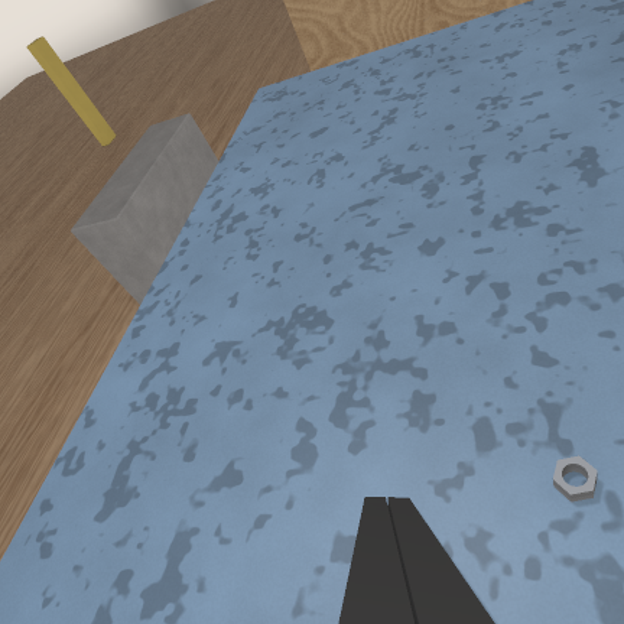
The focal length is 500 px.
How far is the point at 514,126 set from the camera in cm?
24.6

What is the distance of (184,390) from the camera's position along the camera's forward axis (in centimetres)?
21.2

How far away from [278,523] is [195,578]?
30 millimetres

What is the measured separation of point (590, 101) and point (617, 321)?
5.44 inches

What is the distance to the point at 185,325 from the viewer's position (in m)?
0.243

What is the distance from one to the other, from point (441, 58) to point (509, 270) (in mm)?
211

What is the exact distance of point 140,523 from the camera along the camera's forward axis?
17.6 cm

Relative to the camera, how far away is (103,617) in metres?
0.157

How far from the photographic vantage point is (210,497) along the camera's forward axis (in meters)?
0.171

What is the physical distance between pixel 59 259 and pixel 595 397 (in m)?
2.167

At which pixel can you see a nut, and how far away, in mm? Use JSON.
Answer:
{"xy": [575, 467], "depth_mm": 127}

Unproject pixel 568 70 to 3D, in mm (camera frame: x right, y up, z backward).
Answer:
(137, 129, -262)

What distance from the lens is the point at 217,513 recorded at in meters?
0.166

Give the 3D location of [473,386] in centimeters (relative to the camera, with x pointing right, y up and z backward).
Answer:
(5.2, -2.4, -15.9)

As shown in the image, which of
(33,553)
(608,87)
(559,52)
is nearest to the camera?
(33,553)

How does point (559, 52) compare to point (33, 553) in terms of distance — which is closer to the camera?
point (33, 553)

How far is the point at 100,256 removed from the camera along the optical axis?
51.04 inches

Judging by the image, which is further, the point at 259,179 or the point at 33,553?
the point at 259,179
